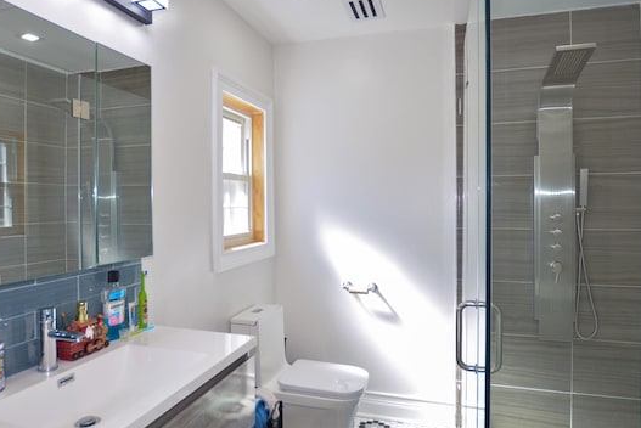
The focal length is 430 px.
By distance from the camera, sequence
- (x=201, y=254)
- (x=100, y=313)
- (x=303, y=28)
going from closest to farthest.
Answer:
(x=100, y=313)
(x=201, y=254)
(x=303, y=28)

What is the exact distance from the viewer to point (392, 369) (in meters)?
2.84

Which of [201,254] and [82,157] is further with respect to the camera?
[201,254]

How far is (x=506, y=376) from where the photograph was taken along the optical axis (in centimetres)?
228

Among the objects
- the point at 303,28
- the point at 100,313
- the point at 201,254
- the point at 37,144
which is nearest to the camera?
the point at 37,144

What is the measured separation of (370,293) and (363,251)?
278 millimetres

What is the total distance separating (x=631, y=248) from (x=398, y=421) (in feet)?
5.39

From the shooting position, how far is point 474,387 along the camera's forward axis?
173cm

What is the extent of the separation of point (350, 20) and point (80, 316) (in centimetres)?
215

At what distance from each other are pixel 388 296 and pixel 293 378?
87cm

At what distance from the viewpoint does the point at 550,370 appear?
231 cm

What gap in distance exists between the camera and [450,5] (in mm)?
2420

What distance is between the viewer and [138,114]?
1635 millimetres

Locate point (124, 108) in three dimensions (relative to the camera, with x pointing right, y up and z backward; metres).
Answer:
(-0.72, 0.39, -1.56)

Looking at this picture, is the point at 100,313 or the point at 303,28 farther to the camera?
the point at 303,28

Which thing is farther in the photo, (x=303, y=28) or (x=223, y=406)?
(x=303, y=28)

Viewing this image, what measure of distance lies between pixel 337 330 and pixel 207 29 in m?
1.99

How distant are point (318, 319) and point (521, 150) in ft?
5.37

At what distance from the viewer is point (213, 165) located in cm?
217

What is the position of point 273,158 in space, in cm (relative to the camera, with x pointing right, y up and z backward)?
(-33, 38, -295)

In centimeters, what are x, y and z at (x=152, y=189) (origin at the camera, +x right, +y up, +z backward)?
(-68, 10, -174)

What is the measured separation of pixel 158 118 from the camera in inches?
69.9

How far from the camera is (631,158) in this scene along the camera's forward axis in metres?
2.15
